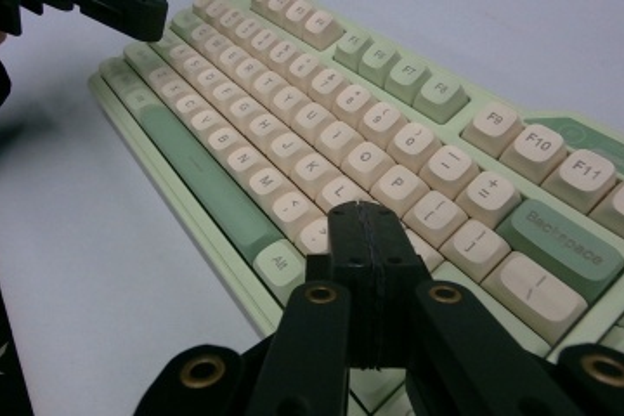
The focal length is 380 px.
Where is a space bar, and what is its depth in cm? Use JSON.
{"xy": [245, 224], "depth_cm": 15.8}
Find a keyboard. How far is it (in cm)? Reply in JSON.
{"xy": [283, 117], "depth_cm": 18.9}
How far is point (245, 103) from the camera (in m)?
0.20
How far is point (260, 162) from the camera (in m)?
0.17
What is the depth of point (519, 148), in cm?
14.3
